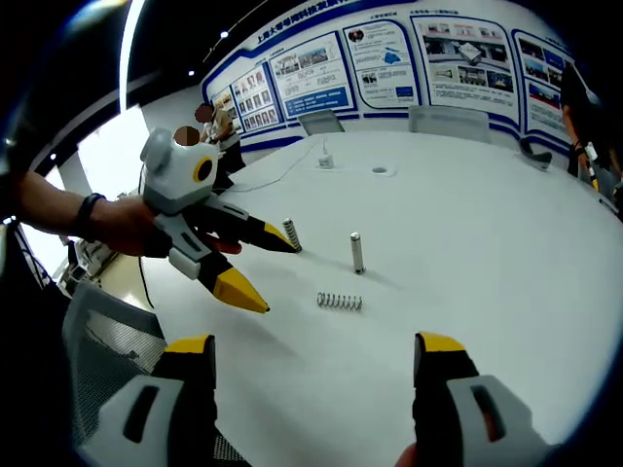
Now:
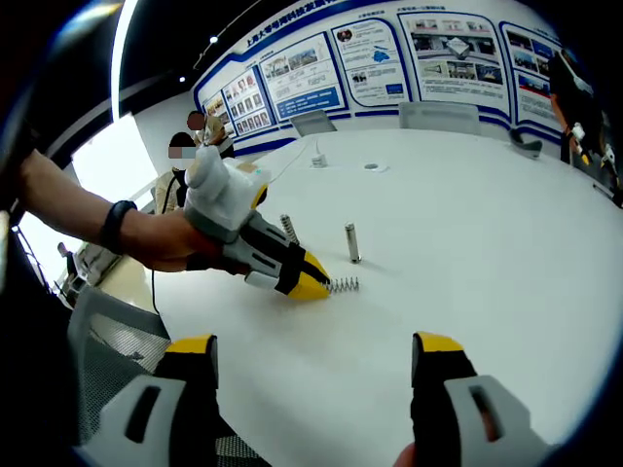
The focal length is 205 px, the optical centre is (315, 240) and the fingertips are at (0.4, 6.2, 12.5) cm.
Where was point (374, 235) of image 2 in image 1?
[379, 245]
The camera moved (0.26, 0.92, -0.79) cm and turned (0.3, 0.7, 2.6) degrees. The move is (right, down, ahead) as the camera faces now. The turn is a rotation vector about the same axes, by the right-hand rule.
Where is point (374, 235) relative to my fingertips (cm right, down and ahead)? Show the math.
Same point in image 1: (379, 245)
Lens distortion: small
Without the rotation = (379, 245) rotated by (-0.3, -0.7, -2.6) degrees = (376, 243)
Parallax in y = 243 - 235 = 8 px, too small to triangulate
Depth ≈ 30.7 cm
Right of the camera ≈ 9.1 cm
Down from the camera ≈ -0.7 cm
From the fingertips = (right, down, depth) - fingertips = (9.1, -0.7, 30.7) - (0.4, 6.2, 12.5) = (8.7, -6.9, 18.2) cm
Would the fingertips close on that exact spot? no
